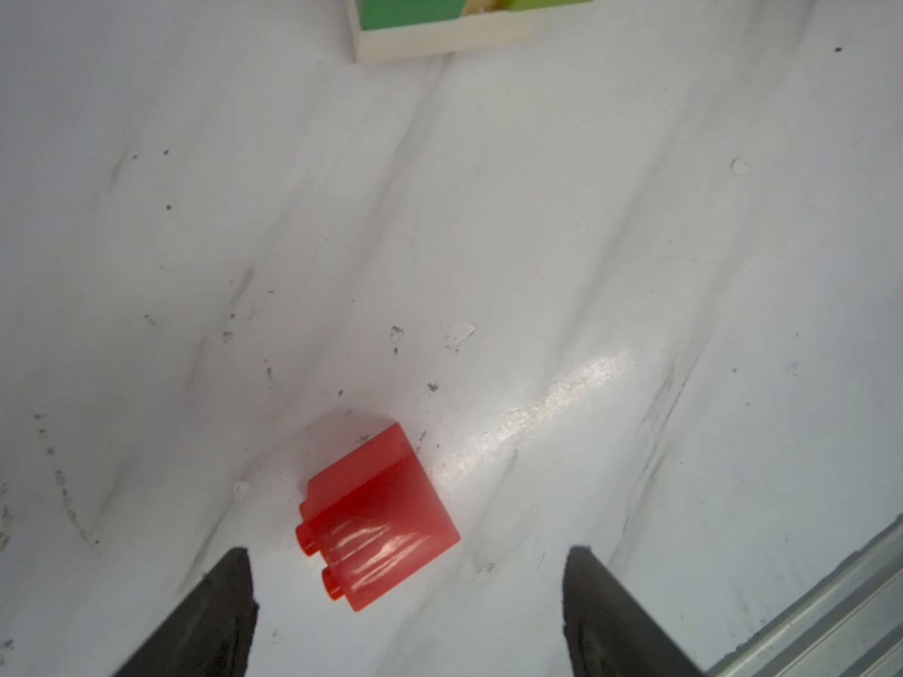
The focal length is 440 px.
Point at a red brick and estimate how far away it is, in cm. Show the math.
Pixel: (375, 519)
Opposite edges: (333, 463), (409, 576)
Apparent span = √((409 - 333)² + (576 - 463)²) = 136 px
Physical span ≈ 4.1 cm
Distance from the camera = focal length × physical span / apparent span = 440 × 4.1 / 136 = 13.3 cm
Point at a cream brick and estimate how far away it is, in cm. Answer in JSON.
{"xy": [440, 44], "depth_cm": 14.9}
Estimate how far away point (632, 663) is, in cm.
6.7
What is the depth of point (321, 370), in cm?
15.7
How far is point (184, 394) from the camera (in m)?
0.15
